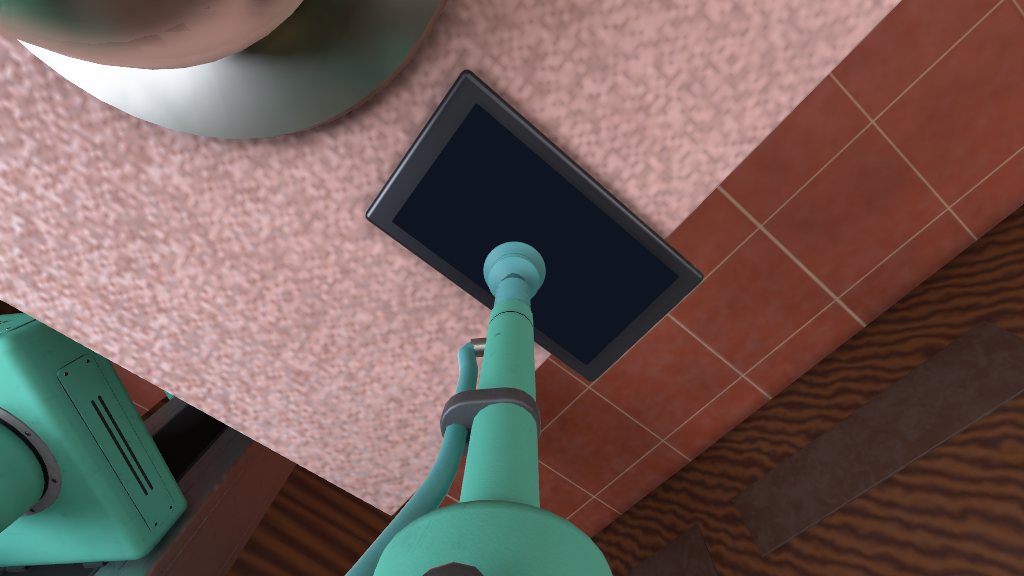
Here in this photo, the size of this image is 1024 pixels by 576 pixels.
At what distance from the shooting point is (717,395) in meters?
1.23

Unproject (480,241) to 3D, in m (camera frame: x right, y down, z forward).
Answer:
(-0.018, -0.027, 0.250)

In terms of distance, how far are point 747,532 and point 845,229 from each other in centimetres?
76.6

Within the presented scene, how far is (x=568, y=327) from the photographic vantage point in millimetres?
271

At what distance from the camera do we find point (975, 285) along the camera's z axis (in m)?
0.98

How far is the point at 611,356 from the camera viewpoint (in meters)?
0.28

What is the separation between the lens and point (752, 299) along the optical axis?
3.660 feet

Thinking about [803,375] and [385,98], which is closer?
[385,98]

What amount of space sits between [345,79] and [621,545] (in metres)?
1.50

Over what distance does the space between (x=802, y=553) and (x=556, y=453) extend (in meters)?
0.63

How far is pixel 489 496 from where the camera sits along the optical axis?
0.293 ft

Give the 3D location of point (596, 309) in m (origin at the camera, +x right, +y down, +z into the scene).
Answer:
(0.051, 0.013, 0.265)

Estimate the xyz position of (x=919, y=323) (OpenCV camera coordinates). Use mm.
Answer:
(963, 84, 1031)

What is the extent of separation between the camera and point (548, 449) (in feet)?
4.35

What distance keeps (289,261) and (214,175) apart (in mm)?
61

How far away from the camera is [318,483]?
126.3 centimetres

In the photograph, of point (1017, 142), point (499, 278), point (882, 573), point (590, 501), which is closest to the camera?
point (499, 278)

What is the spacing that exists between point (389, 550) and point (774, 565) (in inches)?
48.06

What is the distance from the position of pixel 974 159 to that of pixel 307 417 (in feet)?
4.59

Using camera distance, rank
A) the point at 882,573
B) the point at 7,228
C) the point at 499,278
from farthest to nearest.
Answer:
the point at 882,573 > the point at 7,228 > the point at 499,278

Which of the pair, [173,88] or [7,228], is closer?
[173,88]

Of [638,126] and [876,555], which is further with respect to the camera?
[876,555]

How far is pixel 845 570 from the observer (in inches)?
33.87
